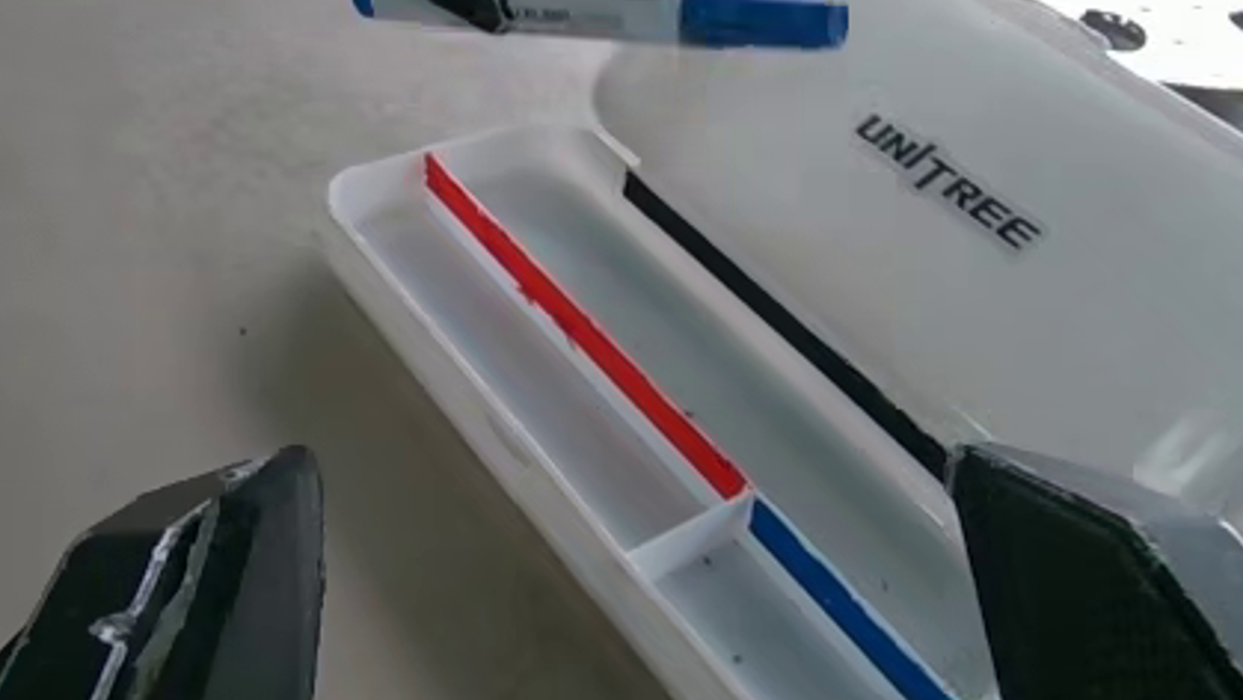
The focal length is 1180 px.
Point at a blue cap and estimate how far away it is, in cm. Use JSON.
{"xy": [725, 19], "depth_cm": 25.6}
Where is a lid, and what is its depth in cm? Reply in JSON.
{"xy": [1066, 271], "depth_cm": 24.9}
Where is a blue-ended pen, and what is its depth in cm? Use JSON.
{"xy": [597, 7], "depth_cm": 25.4}
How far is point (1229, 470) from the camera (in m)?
0.228
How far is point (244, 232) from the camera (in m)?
0.315
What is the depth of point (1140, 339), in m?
0.239
